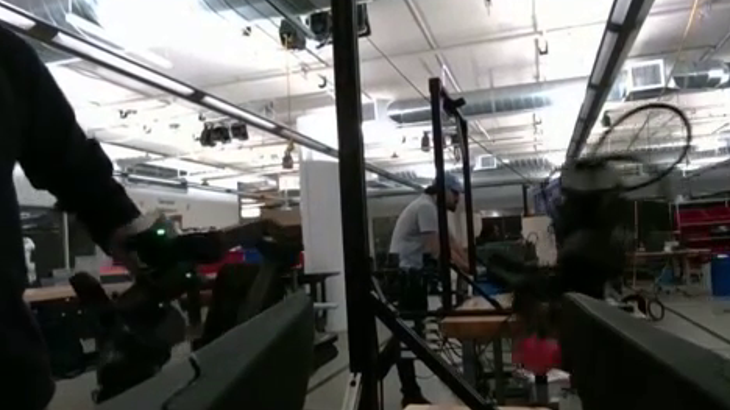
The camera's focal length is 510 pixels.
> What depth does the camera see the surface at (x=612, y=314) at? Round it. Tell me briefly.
The surface at (x=612, y=314) is at a depth of 0.09 m.
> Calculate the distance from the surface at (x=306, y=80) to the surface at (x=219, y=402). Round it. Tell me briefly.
The estimated distance from the surface at (x=219, y=402) to the surface at (x=306, y=80) is 5.16 m.
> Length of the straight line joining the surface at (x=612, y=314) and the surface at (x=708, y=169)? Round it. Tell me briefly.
From the surface at (x=612, y=314) to the surface at (x=708, y=169) it is 6.83 m.
